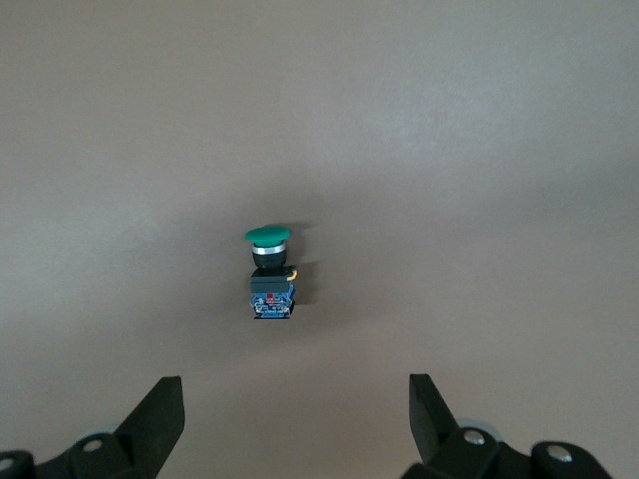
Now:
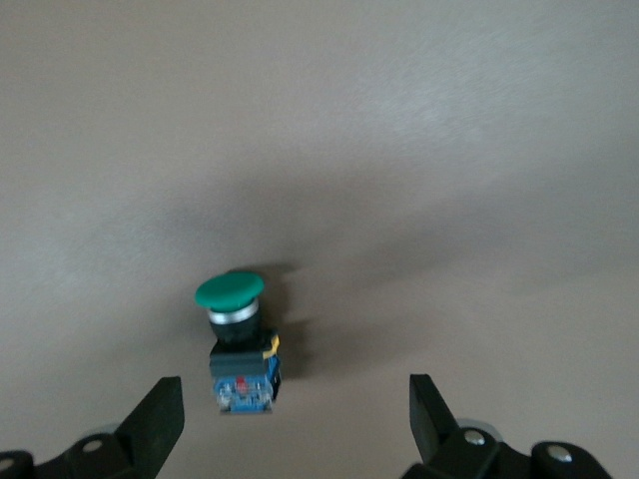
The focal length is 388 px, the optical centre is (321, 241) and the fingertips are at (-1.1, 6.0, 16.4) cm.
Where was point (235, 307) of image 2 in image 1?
[270, 245]
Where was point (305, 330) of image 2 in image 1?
[314, 269]
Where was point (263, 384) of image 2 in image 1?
[284, 300]
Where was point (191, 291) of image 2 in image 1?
[238, 237]
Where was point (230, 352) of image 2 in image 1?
[264, 276]
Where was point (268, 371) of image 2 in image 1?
[288, 292]
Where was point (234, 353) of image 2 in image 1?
[267, 277]
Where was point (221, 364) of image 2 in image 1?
[258, 283]
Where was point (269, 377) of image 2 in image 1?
[288, 296]
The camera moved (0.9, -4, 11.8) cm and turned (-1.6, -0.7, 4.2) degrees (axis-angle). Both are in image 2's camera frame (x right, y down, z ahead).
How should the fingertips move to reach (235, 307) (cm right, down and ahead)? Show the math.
Match in image 1: (270, 245)
Lens distortion: small
With the camera's turn undone = (270, 245) rotated by (1.6, 0.7, -4.2) degrees = (275, 238)
Disparity in y = 238 - 307 = -69 px
Pixels from centre = 238 - 241 = -3 px
Depth = (focal length * move down - pixels from centre * move ahead) / disparity = (388 * (-4) - (-3) * 11.8) / (-69) = (-1552 - (-35.4)) / (-69) = -1516.6 / (-69) = 22.0 cm
Right of the camera = (x - centre x) * depth / focal length = (235 - 321) * 22.0 / 388 = -4.9 cm
Down from the camera = (y - centre y) * depth / focal length = (307 - 241) * 22.0 / 388 = 3.7 cm
From the fingertips = (right, down, depth) - fingertips = (-4.9, 3.7, 22.0) - (-1.1, 6.0, 16.4) = (-3.8, -2.3, 5.6) cm
Would closing now pinch that exact spot? no
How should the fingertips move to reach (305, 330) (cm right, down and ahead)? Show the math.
Match in image 1: (314, 269)
Lens distortion: small
With the camera's turn undone = (314, 269) rotated by (1.6, 0.7, -4.2) degrees = (320, 258)
Disparity in y = 258 - 330 = -72 px
Pixels from centre = 258 - 241 = 17 px
Depth = (focal length * move down - pixels from centre * move ahead) / disparity = (388 * (-4) - 17 * 11.8) / (-72) = (-1552 - 200.6) / (-72) = -1752.6 / (-72) = 24.3 cm
Right of the camera = (x - centre x) * depth / focal length = (305 - 321) * 24.3 / 388 = -1.0 cm
Down from the camera = (y - centre y) * depth / focal length = (330 - 241) * 24.3 / 388 = 5.6 cm
From the fingertips = (right, down, depth) - fingertips = (-1.0, 5.6, 24.3) - (-1.1, 6.0, 16.4) = (0.1, -0.4, 7.9) cm
Would closing now pinch that exact spot? no
